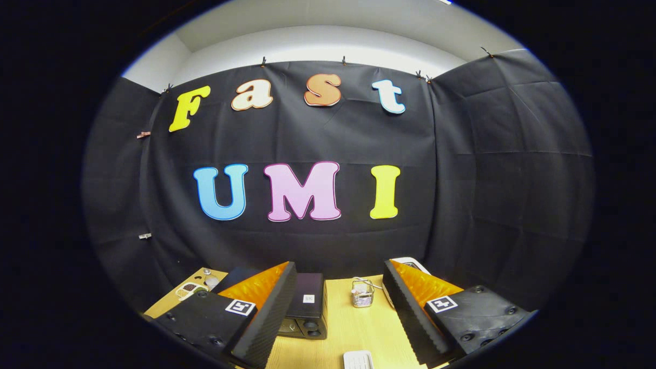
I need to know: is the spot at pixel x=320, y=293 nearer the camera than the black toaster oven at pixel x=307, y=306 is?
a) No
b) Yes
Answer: a)
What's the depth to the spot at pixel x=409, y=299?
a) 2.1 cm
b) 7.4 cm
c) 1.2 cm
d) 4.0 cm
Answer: b)
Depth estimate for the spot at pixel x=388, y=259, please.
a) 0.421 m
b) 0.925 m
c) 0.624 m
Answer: b)
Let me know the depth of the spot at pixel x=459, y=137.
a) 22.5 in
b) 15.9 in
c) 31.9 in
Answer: c)
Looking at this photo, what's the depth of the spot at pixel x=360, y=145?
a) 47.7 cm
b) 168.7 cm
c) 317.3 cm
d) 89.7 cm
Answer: d)
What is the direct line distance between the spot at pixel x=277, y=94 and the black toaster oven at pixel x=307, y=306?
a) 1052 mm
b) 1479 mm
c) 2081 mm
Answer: a)
